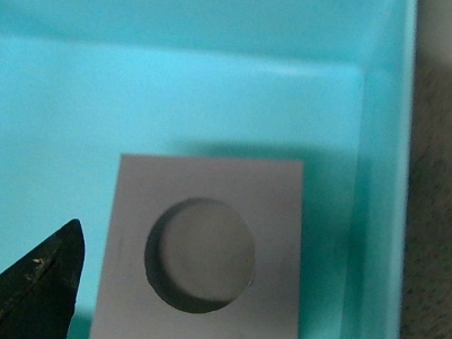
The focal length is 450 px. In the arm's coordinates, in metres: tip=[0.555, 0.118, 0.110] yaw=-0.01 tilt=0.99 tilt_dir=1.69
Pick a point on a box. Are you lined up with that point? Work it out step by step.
Box: pixel (25, 61)
Where the gripper would land if lowered straight down: (285, 285)
Gap right in the image ≈ -0.198 m
Gap up in the image ≈ 0.175 m
Image right, in the arm's axes = (cos(yaw), sin(yaw)) = (cos(-0.01), sin(-0.01)) = (1.000, -0.010)
Image up, in the arm's axes = (-sin(yaw), cos(yaw)) = (0.010, 1.000)
Move = gap right × image right + gap up × image up = -0.198 × (1.000, -0.010) + 0.175 × (0.010, 1.000) = (-0.196, 0.177) m
New position = tip + move = (0.555, 0.118) + (-0.196, 0.177) = (0.359, 0.295) m
Distance to move = √((-0.196)² + 0.177²) = 0.264 m
Lined up (within 0.02 m)? 0.264 ≥ 0.02, so no
